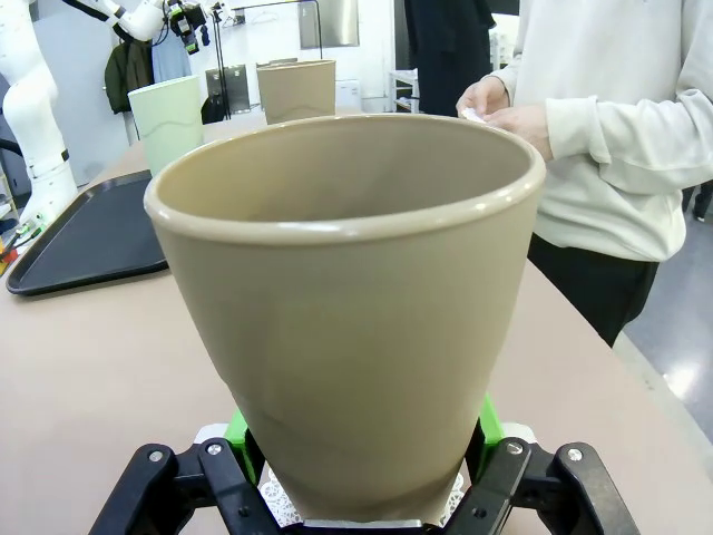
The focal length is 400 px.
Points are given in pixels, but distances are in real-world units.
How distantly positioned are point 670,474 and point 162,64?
430.5cm

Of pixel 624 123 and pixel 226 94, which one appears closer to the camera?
pixel 624 123

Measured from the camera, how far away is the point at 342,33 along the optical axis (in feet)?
11.717

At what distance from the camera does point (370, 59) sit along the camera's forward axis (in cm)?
378.1

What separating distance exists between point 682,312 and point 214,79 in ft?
14.092

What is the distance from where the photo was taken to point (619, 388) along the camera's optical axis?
206 millimetres

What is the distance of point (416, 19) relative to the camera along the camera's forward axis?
1.967m

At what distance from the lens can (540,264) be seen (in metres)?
0.566

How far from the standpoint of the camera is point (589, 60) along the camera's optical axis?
0.424 m

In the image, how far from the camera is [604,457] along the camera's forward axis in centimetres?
16.9

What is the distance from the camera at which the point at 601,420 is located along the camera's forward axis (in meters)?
0.188

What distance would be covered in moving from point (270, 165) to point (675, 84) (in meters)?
0.566

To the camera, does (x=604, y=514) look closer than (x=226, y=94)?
Yes

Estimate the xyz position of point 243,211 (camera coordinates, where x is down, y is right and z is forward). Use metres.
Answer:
(-0.018, -0.031, 0.103)

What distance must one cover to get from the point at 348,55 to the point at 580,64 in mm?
3853

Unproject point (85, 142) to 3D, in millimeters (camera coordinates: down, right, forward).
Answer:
(-1508, -3046, 3555)

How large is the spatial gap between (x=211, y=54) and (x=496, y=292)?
4.292 meters

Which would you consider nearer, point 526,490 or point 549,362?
point 526,490

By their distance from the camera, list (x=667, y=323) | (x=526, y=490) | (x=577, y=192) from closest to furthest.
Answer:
(x=526, y=490) → (x=577, y=192) → (x=667, y=323)

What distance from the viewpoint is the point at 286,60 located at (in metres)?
3.596

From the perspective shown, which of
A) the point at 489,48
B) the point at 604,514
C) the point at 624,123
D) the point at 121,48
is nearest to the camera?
the point at 604,514

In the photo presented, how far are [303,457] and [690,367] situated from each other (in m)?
1.892

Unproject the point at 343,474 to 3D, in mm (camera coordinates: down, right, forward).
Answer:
(45, -3, 85)
